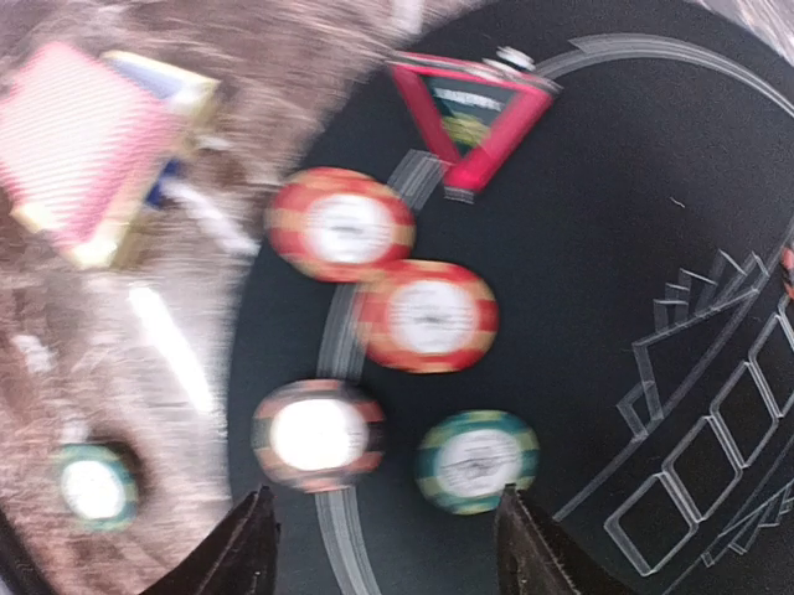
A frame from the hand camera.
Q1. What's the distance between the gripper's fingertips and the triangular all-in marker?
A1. Distance from the claw tips to the triangular all-in marker is estimated at 0.15 meters.

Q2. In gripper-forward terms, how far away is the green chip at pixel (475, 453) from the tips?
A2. Ignoring sideways offset, the green chip at pixel (475, 453) is ahead of the fingertips along the gripper's axis by 0.05 meters.

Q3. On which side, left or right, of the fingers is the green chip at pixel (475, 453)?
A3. For alignment with the green chip at pixel (475, 453), the direction of travel is right.

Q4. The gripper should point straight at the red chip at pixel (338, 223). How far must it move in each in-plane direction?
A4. The planar move that aligns the end effector with the red chip at pixel (338, 223) is 0.02 meters to the left and 0.05 meters up.

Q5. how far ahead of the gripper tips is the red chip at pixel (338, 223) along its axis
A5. The forward distance from the fingertips along the gripper's axis to the red chip at pixel (338, 223) is 0.09 meters.

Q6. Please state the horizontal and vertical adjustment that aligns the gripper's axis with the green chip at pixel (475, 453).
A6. The alignment correction needed for the green chip at pixel (475, 453) in the end effector's frame is 0.03 meters to the right and 0.03 meters down.

